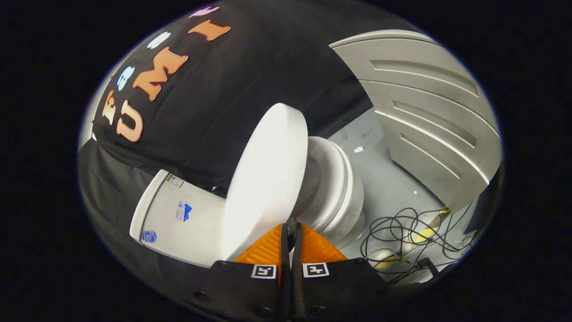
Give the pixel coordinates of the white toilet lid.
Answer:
[268,179]

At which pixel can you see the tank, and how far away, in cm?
(178, 214), 36.6 cm

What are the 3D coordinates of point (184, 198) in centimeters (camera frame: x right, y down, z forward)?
(-42.8, 16.3, 44.7)

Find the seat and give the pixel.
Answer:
(333, 179)

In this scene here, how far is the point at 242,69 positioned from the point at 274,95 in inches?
13.12

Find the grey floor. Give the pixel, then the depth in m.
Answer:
(384, 179), 0.530 m

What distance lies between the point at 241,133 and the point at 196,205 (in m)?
0.727

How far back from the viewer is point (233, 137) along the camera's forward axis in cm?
103.2

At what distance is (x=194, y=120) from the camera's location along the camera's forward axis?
0.835 metres

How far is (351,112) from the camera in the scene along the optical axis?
3.768ft

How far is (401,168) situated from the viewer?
0.487 m

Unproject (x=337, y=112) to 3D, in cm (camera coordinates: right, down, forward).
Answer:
(42.0, -52.0, 115.2)

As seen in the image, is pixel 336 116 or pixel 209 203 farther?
pixel 336 116

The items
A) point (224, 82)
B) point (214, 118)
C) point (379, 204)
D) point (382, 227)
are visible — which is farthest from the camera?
point (214, 118)

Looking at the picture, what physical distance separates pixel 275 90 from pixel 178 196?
94.6 centimetres

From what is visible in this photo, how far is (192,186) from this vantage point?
1.760 ft

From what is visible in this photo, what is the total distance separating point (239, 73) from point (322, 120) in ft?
2.657

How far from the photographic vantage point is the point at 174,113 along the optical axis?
0.728 meters

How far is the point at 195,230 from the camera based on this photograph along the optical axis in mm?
368

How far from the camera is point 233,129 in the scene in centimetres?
99.4

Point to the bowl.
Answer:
(355,201)

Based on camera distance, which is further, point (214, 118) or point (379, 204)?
point (214, 118)

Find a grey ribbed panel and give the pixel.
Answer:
(429, 112)
